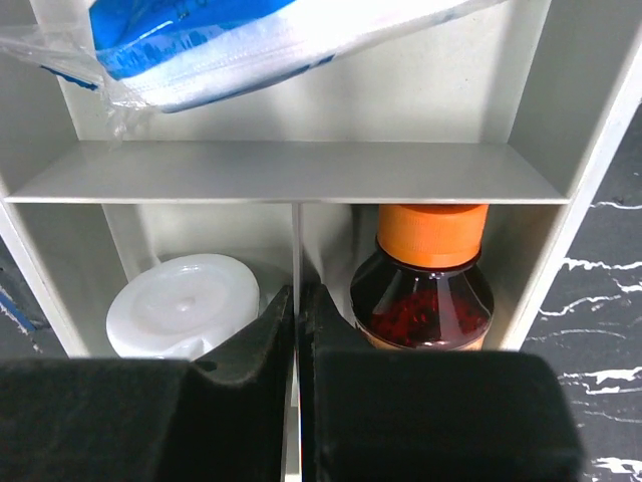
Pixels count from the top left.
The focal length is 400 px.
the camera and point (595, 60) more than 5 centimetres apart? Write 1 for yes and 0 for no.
1
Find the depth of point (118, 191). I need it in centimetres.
9.9 centimetres
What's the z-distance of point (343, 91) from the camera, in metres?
0.115 metres
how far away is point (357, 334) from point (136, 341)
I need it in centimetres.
6.5 centimetres
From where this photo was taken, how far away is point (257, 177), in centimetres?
10.5 centimetres
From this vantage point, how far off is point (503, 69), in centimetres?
10.9 centimetres
